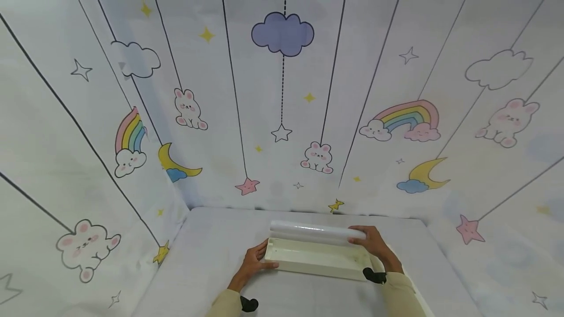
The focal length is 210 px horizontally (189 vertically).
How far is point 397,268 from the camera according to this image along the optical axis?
21.26 inches

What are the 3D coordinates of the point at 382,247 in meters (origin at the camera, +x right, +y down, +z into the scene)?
(0.291, 0.279, 0.588)

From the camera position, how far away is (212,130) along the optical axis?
0.675 meters

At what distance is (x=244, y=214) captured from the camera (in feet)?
3.009

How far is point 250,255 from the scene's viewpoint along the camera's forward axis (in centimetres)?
68.3

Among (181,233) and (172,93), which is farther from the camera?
(181,233)

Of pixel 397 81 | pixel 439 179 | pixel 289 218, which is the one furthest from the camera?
pixel 289 218

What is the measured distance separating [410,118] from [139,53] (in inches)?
29.93

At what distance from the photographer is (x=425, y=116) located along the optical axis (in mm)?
596

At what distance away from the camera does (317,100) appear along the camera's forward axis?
57.7 cm

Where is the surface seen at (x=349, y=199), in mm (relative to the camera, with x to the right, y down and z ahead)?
(286, 190, 862)

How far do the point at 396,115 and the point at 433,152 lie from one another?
8.21 inches

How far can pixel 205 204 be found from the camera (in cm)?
90.4

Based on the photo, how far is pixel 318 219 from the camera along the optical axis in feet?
3.198

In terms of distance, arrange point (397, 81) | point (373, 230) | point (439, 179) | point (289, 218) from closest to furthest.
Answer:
point (397, 81) < point (373, 230) < point (439, 179) < point (289, 218)

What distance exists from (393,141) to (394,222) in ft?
5.546

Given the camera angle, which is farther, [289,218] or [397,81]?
[289,218]

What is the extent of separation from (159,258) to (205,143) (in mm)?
456

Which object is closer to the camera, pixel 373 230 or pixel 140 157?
pixel 140 157

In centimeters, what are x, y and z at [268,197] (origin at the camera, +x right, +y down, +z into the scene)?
(-5.2, 18.6, 88.5)

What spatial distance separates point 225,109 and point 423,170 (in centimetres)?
70.2

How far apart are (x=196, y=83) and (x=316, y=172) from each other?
0.509 metres

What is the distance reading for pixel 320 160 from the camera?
709mm
